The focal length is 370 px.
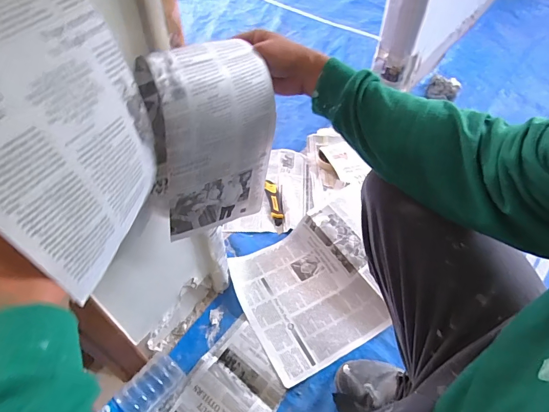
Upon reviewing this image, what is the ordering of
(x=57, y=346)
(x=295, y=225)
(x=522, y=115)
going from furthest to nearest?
(x=522, y=115) → (x=295, y=225) → (x=57, y=346)

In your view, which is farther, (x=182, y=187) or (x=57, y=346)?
(x=182, y=187)

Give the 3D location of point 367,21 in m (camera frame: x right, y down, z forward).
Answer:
(0.436, -0.858, 1.717)

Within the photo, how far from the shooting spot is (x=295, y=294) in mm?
860

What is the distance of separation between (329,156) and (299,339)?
54.6 cm

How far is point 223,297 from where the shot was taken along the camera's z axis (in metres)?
0.866

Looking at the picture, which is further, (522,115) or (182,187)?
(522,115)

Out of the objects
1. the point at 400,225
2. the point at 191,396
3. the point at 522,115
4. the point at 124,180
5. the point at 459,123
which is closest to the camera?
the point at 124,180

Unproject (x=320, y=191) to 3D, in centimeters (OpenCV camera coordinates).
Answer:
(13.1, -4.2, 105.4)

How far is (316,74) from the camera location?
19.21 inches

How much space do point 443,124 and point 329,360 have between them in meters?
0.560

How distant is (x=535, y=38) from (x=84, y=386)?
1.970 metres

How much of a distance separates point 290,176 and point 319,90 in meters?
0.620

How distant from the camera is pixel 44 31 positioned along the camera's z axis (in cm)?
25.5

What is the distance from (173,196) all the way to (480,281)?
386 mm

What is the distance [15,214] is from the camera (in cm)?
25.0

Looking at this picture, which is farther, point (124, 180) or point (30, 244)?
point (124, 180)

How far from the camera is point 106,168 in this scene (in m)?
0.301

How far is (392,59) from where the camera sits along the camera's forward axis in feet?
3.731

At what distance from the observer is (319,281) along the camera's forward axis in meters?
0.882

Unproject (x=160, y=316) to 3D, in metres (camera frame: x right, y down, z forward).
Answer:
(-0.228, 0.221, 0.737)

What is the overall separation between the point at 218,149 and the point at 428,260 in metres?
0.291

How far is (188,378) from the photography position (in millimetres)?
736
